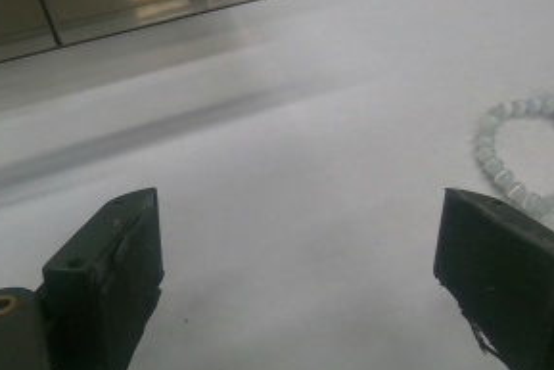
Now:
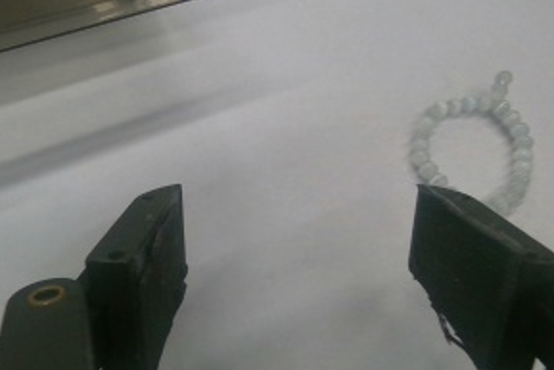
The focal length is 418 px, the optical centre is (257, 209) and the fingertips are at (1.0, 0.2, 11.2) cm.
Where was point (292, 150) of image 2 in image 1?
[360, 141]
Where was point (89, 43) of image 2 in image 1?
[166, 35]
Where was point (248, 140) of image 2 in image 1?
[319, 130]
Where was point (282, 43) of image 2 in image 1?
[352, 40]
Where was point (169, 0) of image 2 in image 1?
out of view
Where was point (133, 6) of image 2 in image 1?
[205, 4]
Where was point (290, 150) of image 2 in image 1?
[358, 141]
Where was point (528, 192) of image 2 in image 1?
out of view
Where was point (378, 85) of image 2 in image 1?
[443, 84]
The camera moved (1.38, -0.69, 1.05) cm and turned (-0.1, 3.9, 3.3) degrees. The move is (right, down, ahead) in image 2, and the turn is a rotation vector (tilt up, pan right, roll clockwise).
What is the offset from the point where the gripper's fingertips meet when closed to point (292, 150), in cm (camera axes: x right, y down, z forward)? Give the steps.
In image 1: (360, 141)
Lens distortion: small
Without the rotation = (360, 141) rotated by (0.1, -3.9, -3.3) degrees = (326, 136)
Shift in x = 326 - 292 = 34 px
Pixels from centre = 326 - 257 = 69 px
Depth = (focal length · move right - pixels from centre · move ahead) / shift = (418 · 1.38 - 69 · 1.05) / 34 = (576.84 - 72.45) / 34 = 504.39 / 34 = 14.8 cm
Right of the camera = (x - centre x) · depth / focal length = (292 - 257) · 14.8 / 418 = 1.2 cm
Down from the camera = (y - centre y) · depth / focal length = (150 - 209) · 14.8 / 418 = -2.1 cm
From the fingertips = (right, down, depth) - fingertips = (1.2, -2.1, 14.8) - (1.0, 0.2, 11.2) = (0.2, -2.3, 3.6) cm
Is that point where the fingertips would close? no
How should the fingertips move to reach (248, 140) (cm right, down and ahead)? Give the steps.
In image 1: (319, 130)
Lens distortion: small
Without the rotation = (319, 130) rotated by (0.1, -3.9, -3.3) degrees = (286, 127)
Shift in x = 286 - 248 = 38 px
Pixels from centre = 286 - 257 = 29 px
Depth = (focal length · move right - pixels from centre · move ahead) / shift = (418 · 1.38 - 29 · 1.05) / 38 = (576.84 - 30.45) / 38 = 546.39 / 38 = 14.4 cm
Right of the camera = (x - centre x) · depth / focal length = (248 - 257) · 14.4 / 418 = -0.3 cm
Down from the camera = (y - centre y) · depth / focal length = (140 - 209) · 14.4 / 418 = -2.4 cm
From the fingertips = (right, down, depth) - fingertips = (-0.3, -2.4, 14.4) - (1.0, 0.2, 11.2) = (-1.3, -2.6, 3.2) cm
Is that point where the fingertips would close? no
